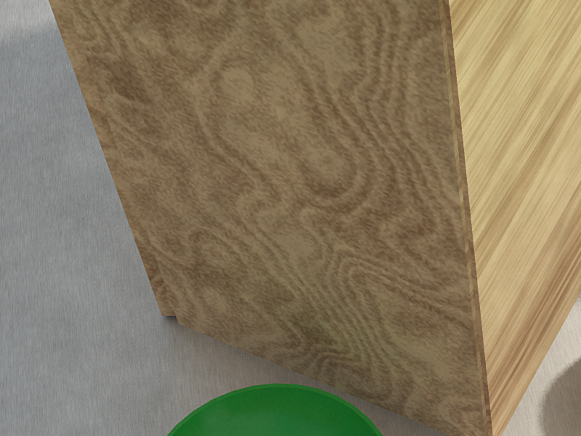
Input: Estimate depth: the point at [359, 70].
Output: about 875 mm
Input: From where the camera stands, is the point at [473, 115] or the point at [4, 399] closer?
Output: the point at [473, 115]
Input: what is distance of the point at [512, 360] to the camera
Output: about 1097 mm
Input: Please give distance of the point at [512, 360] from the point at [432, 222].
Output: about 185 mm
